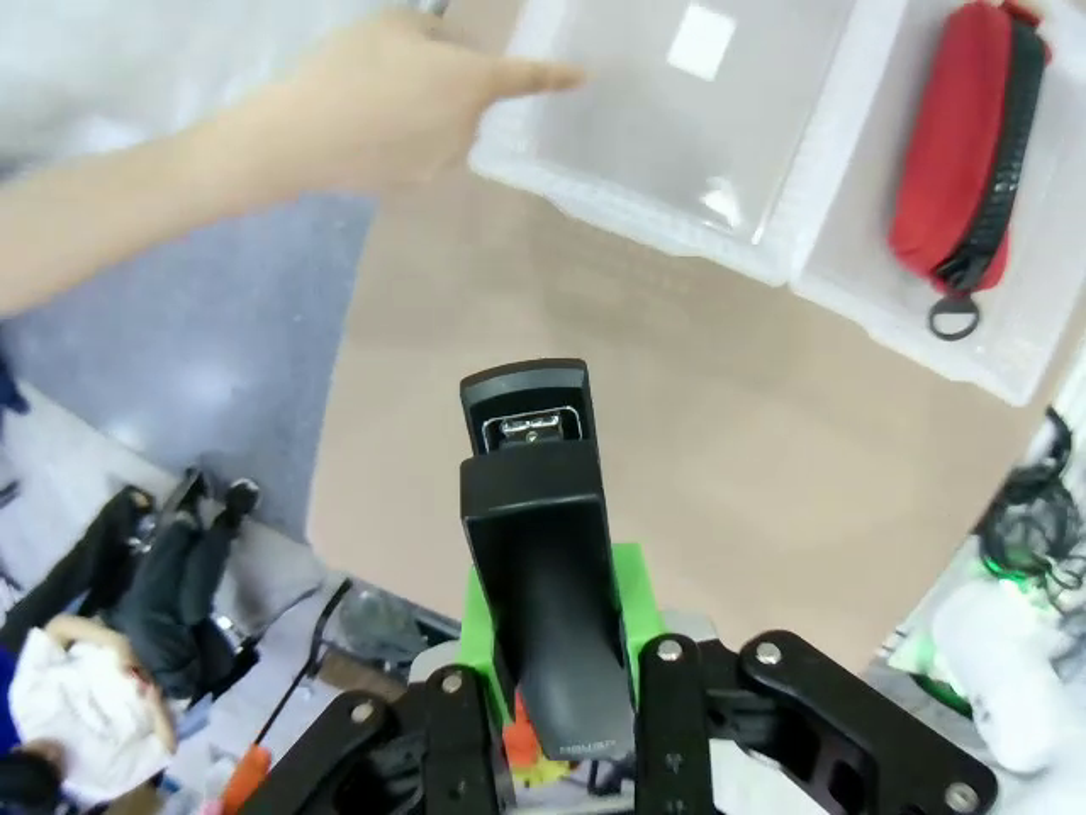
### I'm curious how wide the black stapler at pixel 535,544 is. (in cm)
2.6 cm

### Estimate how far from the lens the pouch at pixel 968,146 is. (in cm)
29.1 cm

